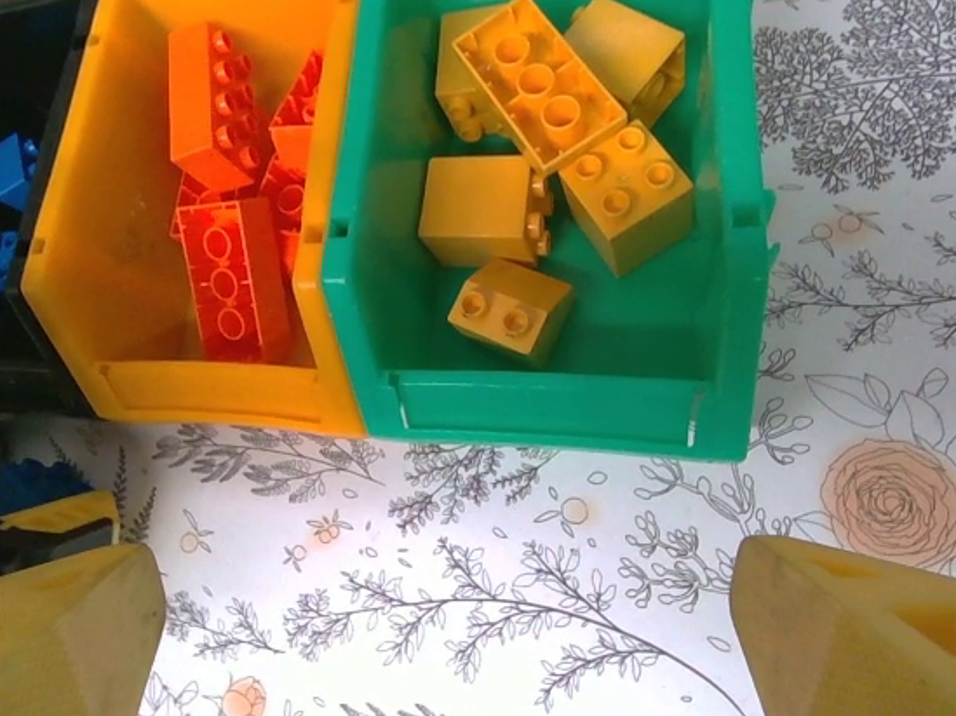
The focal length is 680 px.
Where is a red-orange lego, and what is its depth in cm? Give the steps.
Pixel: (218, 122)
Opposite edges: (217, 26), (223, 190)
Apparent size = √((223 - 217)² + (190 - 26)²) = 164 px
Physical size ≈ 6.8 cm
Distance from the camera = focal length · physical size / apparent size = 680 · 6.8 / 164 = 28.2 cm
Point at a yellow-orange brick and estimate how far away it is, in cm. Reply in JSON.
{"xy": [629, 195], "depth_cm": 21.4}
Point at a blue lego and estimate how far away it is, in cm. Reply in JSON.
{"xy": [13, 155], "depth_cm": 33.5}
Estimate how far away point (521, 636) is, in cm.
23.0
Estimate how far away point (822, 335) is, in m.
0.23
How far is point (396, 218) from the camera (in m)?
0.23
